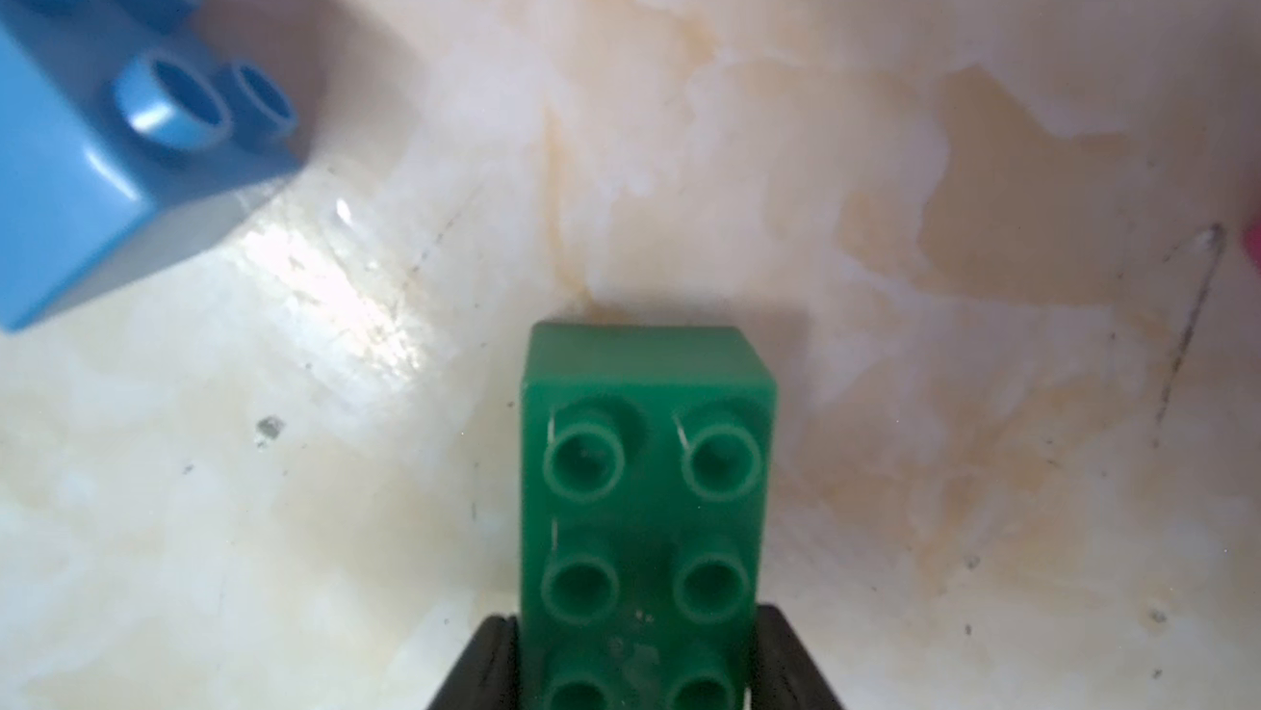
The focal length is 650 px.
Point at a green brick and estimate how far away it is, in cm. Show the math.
Pixel: (644, 405)
Edge pixels: (522, 578), (754, 584)
Apparent span = √((754 − 522)² + (584 − 578)²) = 232 px
Physical span ≈ 3.0 cm
Distance = focal length × physical span ÷ apparent span = 650 × 3.0 ÷ 232 = 8.4 cm
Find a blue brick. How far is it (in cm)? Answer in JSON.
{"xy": [9, 92], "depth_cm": 5.4}
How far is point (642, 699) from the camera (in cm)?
8.8
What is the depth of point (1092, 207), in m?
0.098
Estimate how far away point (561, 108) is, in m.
0.088
